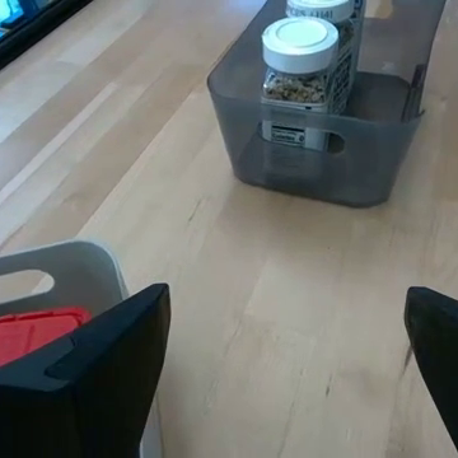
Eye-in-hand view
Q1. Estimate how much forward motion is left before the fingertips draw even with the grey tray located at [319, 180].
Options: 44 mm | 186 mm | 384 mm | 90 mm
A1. 186 mm

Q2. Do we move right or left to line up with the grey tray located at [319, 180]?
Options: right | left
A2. right

